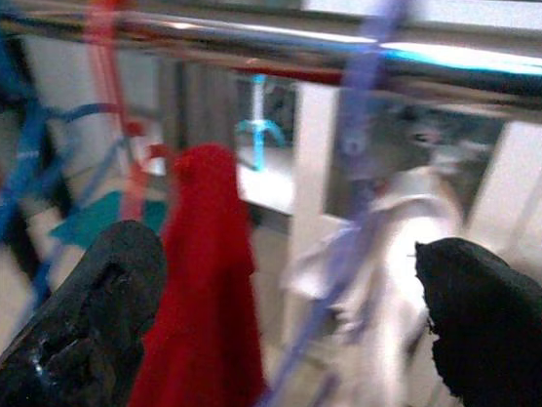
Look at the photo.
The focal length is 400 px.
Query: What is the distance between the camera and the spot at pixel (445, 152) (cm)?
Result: 68.5 centimetres.
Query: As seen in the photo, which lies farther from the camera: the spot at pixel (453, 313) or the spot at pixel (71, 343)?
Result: The spot at pixel (453, 313).
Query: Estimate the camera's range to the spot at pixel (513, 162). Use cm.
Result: 54.9 centimetres.
